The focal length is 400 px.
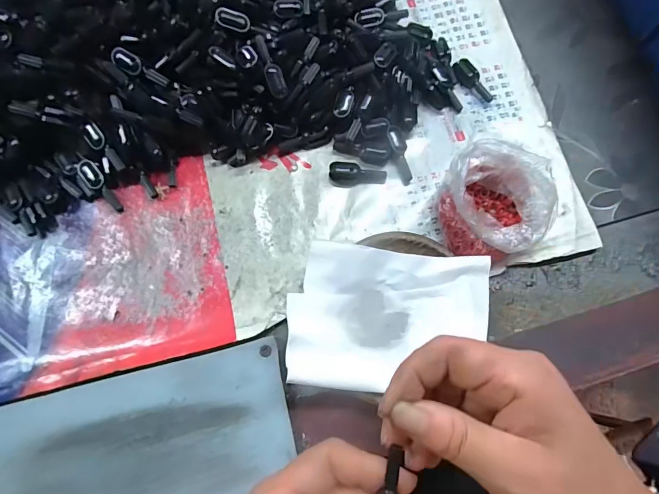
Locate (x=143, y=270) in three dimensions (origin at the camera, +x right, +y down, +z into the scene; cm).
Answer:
(-13.2, 1.7, 29.3)

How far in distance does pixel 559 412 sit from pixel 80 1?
0.393m

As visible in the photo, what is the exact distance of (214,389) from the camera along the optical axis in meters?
0.263

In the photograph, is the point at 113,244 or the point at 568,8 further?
the point at 568,8

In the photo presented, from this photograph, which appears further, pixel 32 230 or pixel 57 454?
pixel 32 230

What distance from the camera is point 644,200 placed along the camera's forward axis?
0.992 ft

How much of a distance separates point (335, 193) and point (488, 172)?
11.3 cm

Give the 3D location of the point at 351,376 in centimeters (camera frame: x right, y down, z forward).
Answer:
(1.4, 7.9, 24.1)

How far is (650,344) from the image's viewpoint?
0.887 feet

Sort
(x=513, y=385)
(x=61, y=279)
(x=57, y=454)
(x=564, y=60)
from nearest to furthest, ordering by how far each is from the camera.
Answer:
(x=513, y=385) → (x=57, y=454) → (x=61, y=279) → (x=564, y=60)

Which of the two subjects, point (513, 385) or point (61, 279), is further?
point (61, 279)

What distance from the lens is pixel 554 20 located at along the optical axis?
352mm

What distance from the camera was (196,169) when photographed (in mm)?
316

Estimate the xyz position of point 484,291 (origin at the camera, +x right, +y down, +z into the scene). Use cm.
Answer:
(10.5, 3.0, 26.4)

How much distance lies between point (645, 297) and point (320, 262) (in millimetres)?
242

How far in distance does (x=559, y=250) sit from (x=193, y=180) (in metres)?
0.279

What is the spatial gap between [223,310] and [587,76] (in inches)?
14.10

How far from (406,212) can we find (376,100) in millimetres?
92

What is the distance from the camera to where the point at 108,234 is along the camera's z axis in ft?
0.991

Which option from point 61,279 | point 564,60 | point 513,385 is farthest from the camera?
point 564,60

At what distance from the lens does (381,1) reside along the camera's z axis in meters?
0.327

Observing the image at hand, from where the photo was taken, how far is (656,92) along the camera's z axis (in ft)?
1.069

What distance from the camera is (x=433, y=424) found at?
0.171 m
